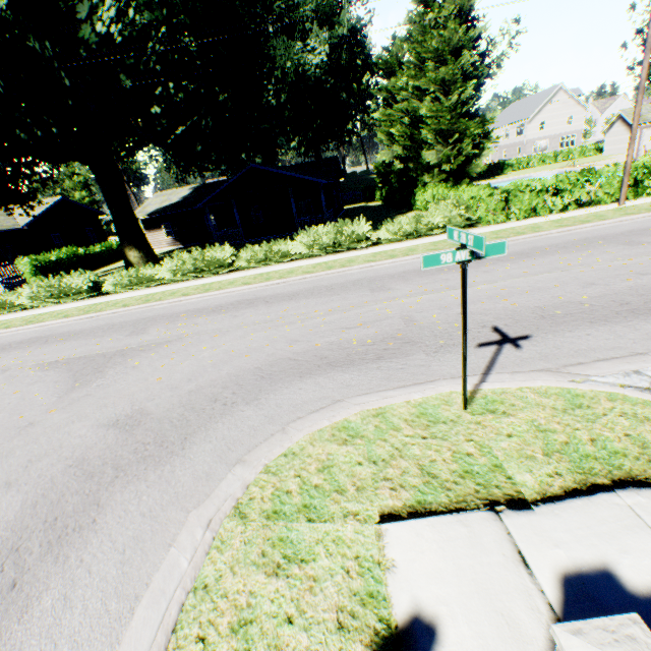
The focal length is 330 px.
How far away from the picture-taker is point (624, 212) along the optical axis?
1377cm

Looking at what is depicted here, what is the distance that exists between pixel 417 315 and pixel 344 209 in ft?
127

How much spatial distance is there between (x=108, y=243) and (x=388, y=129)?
106 ft

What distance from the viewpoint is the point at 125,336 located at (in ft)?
34.6

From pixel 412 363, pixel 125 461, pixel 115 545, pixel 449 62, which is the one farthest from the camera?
pixel 449 62

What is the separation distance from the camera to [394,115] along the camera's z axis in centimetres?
3516

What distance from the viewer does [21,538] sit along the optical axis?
4.00 metres

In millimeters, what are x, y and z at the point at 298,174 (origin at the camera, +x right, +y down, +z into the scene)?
(-2065, -11573, 24938)

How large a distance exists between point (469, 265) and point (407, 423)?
323 inches

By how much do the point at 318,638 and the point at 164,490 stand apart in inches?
108

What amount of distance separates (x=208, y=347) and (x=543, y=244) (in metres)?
12.0

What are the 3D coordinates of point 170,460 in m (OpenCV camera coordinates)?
(-2.30, 2.00, 4.82)

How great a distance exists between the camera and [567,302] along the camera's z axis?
7.24 metres

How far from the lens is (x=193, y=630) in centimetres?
275

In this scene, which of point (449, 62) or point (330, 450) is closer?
point (330, 450)

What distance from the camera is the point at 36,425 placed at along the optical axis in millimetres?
6395

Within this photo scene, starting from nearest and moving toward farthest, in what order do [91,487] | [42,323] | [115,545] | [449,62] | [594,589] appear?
[594,589] → [115,545] → [91,487] → [42,323] → [449,62]

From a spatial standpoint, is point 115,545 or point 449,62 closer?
point 115,545

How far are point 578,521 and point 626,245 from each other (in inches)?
427

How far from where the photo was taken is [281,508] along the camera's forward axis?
3.67 m

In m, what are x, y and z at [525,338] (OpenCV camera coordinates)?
(3.80, 0.24, 6.19)

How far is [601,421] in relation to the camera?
399 centimetres

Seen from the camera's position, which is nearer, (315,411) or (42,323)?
(315,411)
